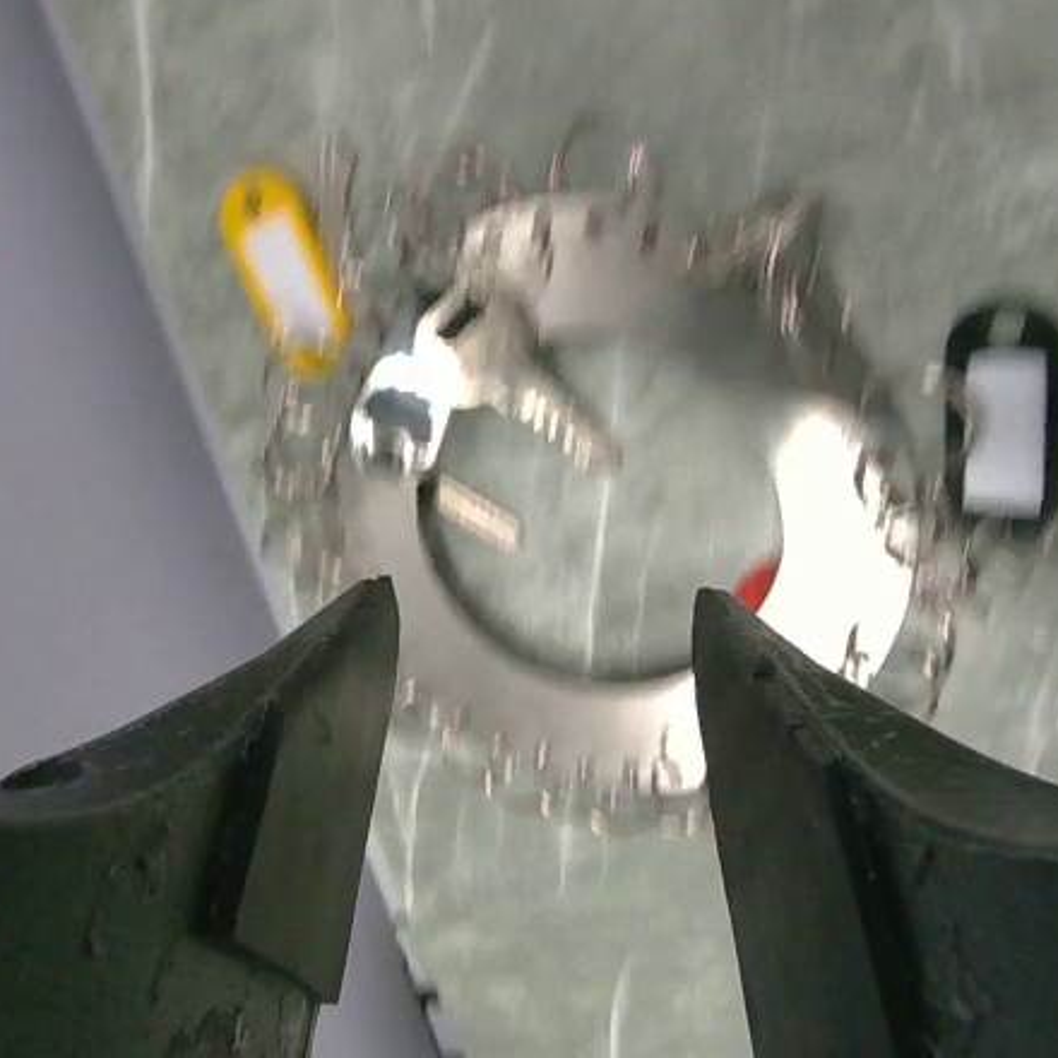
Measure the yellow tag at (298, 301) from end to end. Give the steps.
Actual size: about 5.0 cm
Endpoints: (245, 174), (328, 371)
Size in the image = sqrt((328 - 245)^2 + (371 - 174)^2) = 214 px
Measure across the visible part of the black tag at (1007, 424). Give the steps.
Actual size: about 4.6 cm
Endpoints: (1007, 301), (1007, 530)
Size in the image = 530 - 301 = 229 px
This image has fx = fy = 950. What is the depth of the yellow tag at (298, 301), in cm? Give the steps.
Distance from the camera = focal length * actual size / size in the image = 950 * 5.0 / 214 = 22.2 cm
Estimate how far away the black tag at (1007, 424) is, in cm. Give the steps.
Distance from the camera = focal length * actual size / size in the image = 950 * 4.6 / 229 = 19.1 cm
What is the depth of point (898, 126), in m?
0.176
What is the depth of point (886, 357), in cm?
19.0
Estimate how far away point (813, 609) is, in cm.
20.9
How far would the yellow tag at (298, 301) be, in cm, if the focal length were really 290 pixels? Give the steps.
Distance from the camera = focal length * actual size / size in the image = 290 * 5.0 / 214 = 6.8 cm
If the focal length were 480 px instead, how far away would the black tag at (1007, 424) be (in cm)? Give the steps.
Distance from the camera = focal length * actual size / size in the image = 480 * 4.6 / 229 = 9.6 cm
